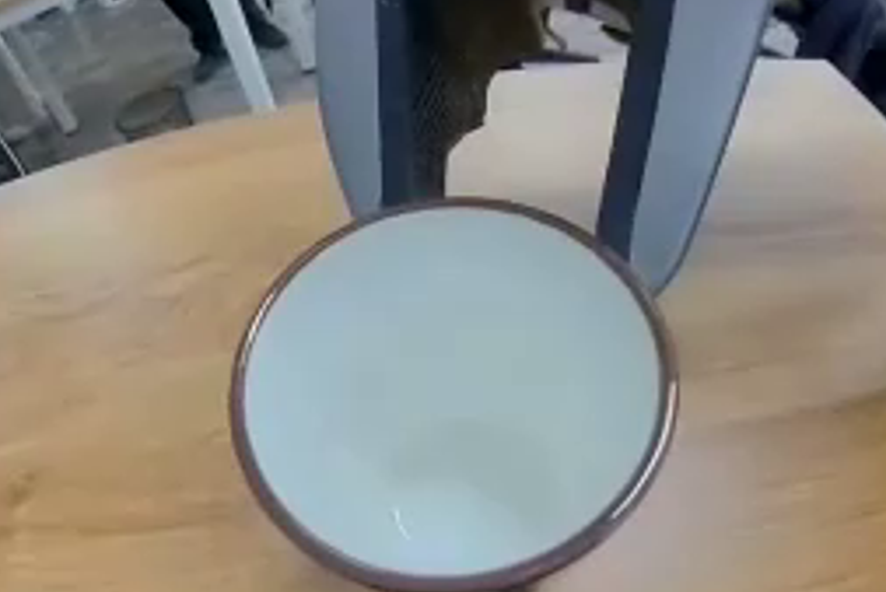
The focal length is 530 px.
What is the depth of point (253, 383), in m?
0.100
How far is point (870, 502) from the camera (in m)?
0.172
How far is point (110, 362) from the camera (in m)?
0.237
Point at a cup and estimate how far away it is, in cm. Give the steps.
Pixel: (450, 397)
Edges: (231, 369), (589, 546)
Size in the image = sqrt((589 - 231)^2 + (546 - 369)^2) = 399 px
Physical size ≈ 7.5 cm
Depth = focal length * physical size / size in the image = 530 * 7.5 / 399 = 10.0 cm
